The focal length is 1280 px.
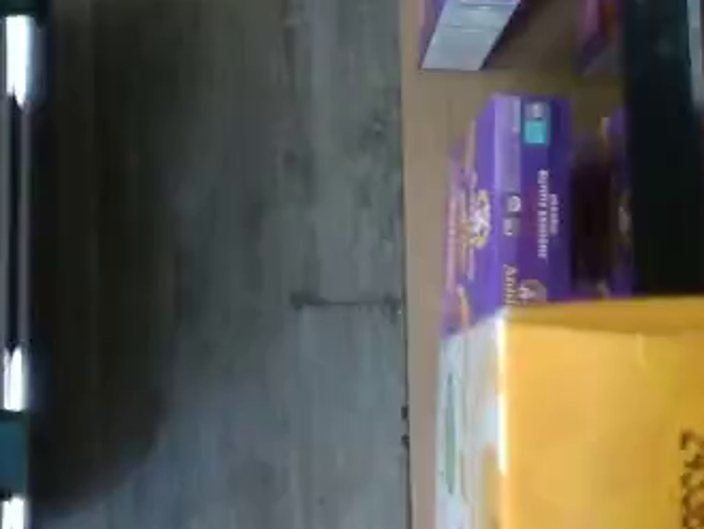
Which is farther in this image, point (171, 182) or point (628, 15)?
point (171, 182)

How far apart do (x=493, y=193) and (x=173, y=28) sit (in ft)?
1.256

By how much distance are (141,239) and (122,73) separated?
0.432 ft

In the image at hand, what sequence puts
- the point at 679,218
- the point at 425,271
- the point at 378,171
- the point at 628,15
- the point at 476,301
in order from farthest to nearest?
the point at 378,171 → the point at 425,271 → the point at 476,301 → the point at 628,15 → the point at 679,218

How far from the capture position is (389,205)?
39.66 inches

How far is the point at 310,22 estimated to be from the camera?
101.7 centimetres

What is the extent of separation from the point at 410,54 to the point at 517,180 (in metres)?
0.248

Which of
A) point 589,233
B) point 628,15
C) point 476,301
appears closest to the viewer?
point 628,15

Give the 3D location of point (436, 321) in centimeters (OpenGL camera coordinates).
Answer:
(6.1, -4.1, -93.3)

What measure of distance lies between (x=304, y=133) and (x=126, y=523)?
32.6 centimetres

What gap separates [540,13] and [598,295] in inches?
9.47

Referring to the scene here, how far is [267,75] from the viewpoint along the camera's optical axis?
1.011 metres

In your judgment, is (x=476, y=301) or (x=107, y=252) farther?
(x=107, y=252)

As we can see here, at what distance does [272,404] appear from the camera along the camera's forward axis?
988 millimetres

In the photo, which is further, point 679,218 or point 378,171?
point 378,171

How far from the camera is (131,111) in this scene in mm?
1002

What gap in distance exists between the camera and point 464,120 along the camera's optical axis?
946 mm

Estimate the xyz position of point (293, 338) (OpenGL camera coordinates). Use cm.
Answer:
(-4.5, -5.7, -99.3)

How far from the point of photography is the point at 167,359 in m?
0.987

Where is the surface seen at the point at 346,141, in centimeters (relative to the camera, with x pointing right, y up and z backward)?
(-0.4, 9.7, -101.0)

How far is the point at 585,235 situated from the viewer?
2.848 ft

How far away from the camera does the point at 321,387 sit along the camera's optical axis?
99.1 cm

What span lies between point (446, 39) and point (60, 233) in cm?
34.5
